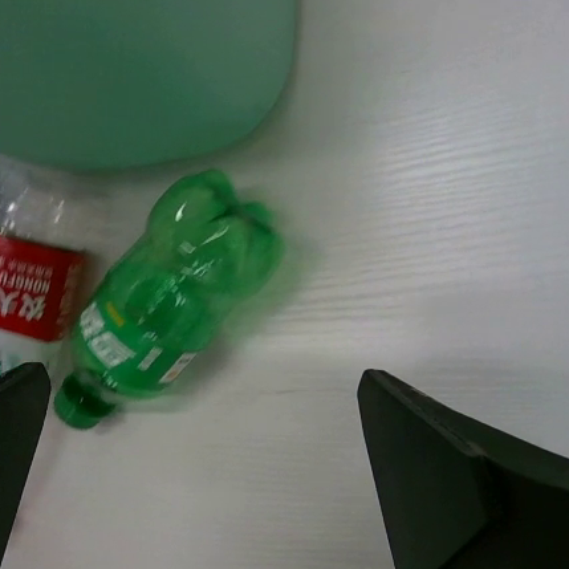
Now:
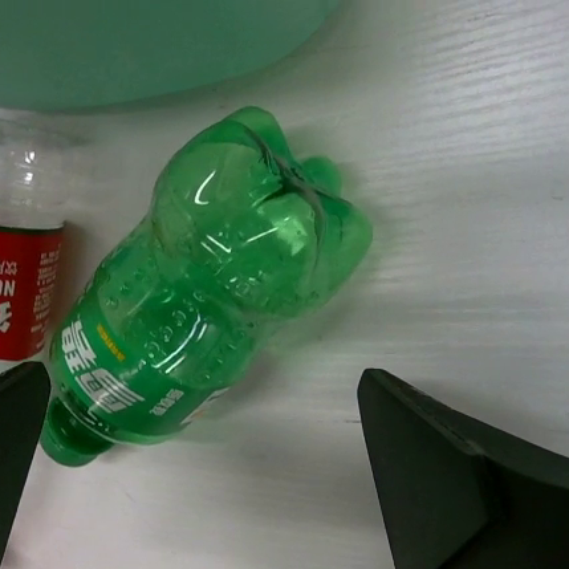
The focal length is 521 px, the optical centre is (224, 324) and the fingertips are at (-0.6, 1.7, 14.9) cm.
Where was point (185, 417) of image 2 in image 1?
[163, 374]
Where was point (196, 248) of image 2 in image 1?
[173, 247]
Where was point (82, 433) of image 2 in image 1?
[90, 396]
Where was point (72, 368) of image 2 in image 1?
[87, 335]
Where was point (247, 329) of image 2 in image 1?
[207, 303]
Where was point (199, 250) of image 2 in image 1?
[175, 248]
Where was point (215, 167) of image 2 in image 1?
[186, 199]
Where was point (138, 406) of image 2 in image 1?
[131, 361]
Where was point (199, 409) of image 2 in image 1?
[173, 369]
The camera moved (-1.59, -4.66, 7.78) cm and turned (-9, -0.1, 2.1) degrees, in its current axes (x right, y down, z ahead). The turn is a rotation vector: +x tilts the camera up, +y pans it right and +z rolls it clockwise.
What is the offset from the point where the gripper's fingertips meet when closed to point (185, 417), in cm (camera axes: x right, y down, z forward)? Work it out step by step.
Same point in image 1: (163, 374)
Lens distortion: small
Corrected for the turn = (163, 374) rotated by (9, 0.1, -2.1) degrees = (164, 294)
Shift in y = 294 - 417 = -123 px
Pixels from centre = 294 - 324 = -30 px
Depth = (focal length * move down - pixels from centre * move ahead) / shift = (521 * (-4.66) - (-30) * 7.78) / (-123) = (-2427.86 - (-233.4)) / (-123) = -2194.46 / (-123) = 17.8 cm
Right of the camera = (x - centre x) * depth / focal length = (185 - 224) * 17.8 / 521 = -1.3 cm
Down from the camera = (y - centre y) * depth / focal length = (417 - 324) * 17.8 / 521 = 3.2 cm
From the fingertips = (right, down, depth) - fingertips = (-1.3, 3.2, 17.8) - (-0.6, 1.7, 14.9) = (-0.7, 1.5, 2.9) cm
Between the fingers? no
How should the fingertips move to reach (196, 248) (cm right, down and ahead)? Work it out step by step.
Same point in image 1: (173, 247)
Lens distortion: small
Corrected for the turn = (173, 247) rotated by (9, 0.1, -2.1) degrees = (168, 163)
Shift in y = 163 - 248 = -85 px
Pixels from centre = 163 - 324 = -161 px
Depth = (focal length * move down - pixels from centre * move ahead) / shift = (521 * (-4.66) - (-161) * 7.78) / (-85) = (-2427.86 - (-1252.58)) / (-85) = -1175.28 / (-85) = 13.8 cm
Right of the camera = (x - centre x) * depth / focal length = (196 - 224) * 13.8 / 521 = -0.7 cm
Down from the camera = (y - centre y) * depth / focal length = (248 - 324) * 13.8 / 521 = -2.0 cm
From the fingertips = (right, down, depth) - fingertips = (-0.7, -2.0, 13.8) - (-0.6, 1.7, 14.9) = (-0.1, -3.7, -1.1) cm
Between the fingers? no
